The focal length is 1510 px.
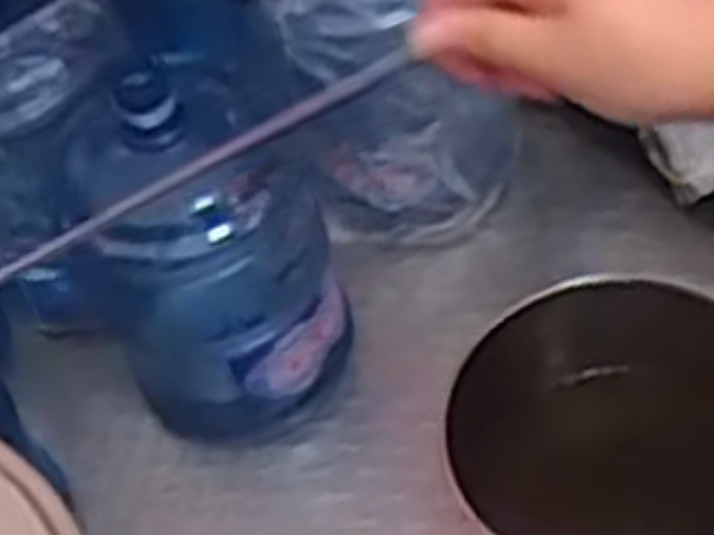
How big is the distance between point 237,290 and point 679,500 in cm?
47.2

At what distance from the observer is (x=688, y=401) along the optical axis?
4.695 feet

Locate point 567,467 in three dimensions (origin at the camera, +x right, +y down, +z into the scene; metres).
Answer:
(0.196, 0.187, 1.396)

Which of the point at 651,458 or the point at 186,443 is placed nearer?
the point at 651,458

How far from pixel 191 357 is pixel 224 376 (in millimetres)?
45

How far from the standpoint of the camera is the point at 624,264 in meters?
1.746

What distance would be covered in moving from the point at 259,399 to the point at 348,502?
0.152 metres

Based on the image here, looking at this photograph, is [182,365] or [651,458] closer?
[651,458]

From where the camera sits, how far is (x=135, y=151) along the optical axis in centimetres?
141.7

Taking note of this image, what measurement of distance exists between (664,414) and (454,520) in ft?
0.923

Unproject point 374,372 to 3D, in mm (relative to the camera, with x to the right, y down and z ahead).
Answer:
(20, 119, 1718)

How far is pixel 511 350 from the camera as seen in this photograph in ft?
4.914

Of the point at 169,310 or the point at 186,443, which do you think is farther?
the point at 186,443

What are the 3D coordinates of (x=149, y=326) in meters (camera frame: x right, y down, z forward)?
(-0.204, 0.059, 1.526)

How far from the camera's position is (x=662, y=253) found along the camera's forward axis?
1734mm

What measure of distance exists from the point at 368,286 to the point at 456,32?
1.250m

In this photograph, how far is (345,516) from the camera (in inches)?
62.42

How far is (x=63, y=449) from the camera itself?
5.608 ft

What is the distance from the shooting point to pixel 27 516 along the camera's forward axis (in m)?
0.776

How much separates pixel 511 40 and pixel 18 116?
1.090 metres

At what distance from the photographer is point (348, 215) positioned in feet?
6.054
